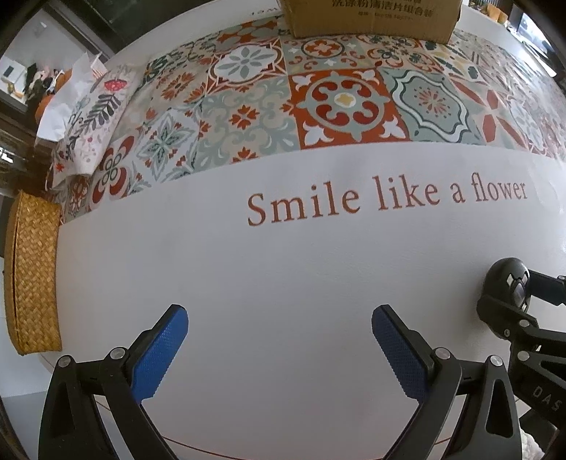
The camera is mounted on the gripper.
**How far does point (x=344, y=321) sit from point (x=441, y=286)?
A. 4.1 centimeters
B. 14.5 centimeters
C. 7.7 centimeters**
C. 7.7 centimeters

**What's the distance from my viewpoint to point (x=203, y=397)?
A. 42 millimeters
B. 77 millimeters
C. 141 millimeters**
C. 141 millimeters

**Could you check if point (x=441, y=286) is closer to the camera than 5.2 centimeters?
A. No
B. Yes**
A. No

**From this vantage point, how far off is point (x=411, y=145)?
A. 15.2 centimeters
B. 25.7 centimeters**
A. 15.2 centimeters

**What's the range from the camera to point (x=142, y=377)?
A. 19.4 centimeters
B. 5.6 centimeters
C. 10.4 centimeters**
B. 5.6 centimeters

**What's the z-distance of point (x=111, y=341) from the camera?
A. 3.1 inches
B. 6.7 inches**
B. 6.7 inches

